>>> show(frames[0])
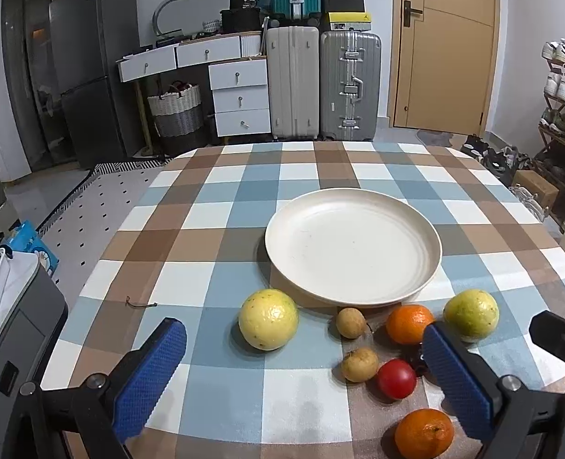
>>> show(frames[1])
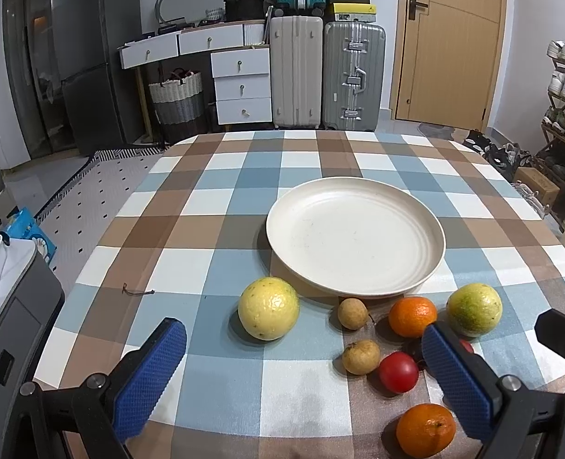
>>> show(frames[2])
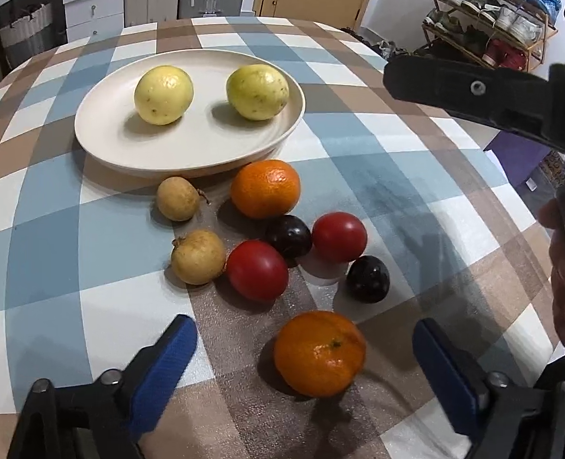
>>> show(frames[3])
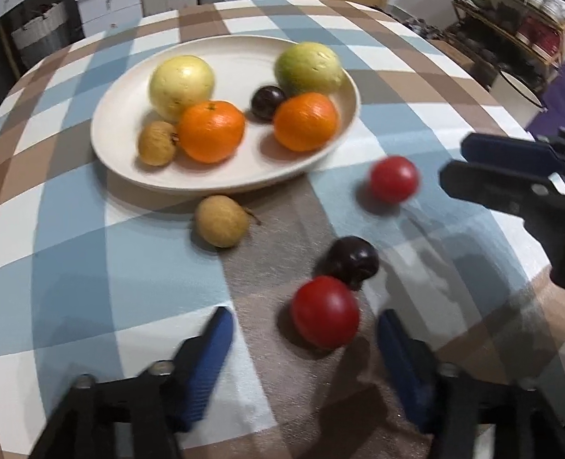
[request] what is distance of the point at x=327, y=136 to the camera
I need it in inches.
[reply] 6.3
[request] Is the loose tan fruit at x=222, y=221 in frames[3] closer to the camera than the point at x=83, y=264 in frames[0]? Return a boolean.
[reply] true
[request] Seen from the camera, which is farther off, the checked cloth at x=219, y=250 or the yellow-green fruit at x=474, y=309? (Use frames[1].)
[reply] checked cloth
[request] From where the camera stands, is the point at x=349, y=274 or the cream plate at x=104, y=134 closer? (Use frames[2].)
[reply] point at x=349, y=274
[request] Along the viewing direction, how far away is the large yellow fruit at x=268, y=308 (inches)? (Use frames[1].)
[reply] 8.0
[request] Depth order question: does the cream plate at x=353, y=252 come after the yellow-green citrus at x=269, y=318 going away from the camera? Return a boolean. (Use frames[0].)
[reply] true
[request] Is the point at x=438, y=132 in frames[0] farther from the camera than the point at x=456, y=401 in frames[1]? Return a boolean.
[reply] true
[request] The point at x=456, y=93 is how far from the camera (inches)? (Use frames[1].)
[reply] 81.4
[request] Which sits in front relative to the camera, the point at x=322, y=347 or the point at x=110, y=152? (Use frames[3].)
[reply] point at x=322, y=347
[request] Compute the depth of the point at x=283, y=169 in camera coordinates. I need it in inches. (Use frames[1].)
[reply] 18.1
